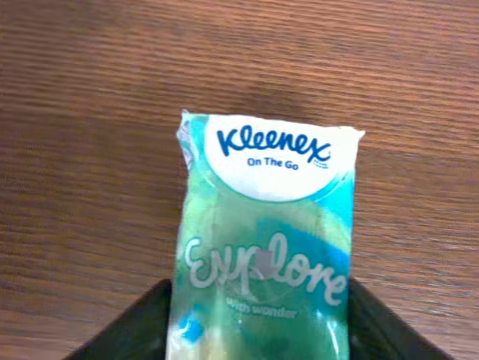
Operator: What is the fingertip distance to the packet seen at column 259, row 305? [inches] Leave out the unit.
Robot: 0.6
